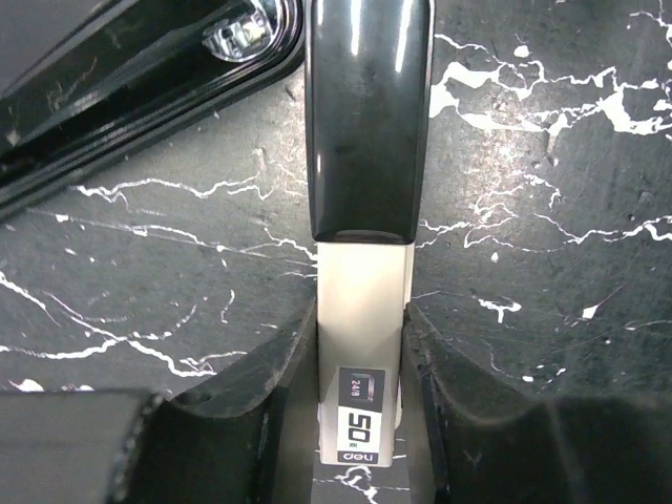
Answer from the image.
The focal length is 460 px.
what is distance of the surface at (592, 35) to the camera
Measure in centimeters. ~15.0 cm
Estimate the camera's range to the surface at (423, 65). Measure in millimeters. ~96 mm
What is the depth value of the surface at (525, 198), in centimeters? ~16.0 cm
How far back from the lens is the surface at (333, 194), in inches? ~4.2 in
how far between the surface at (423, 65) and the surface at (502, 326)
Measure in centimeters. ~10.9 cm
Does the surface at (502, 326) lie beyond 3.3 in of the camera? Yep
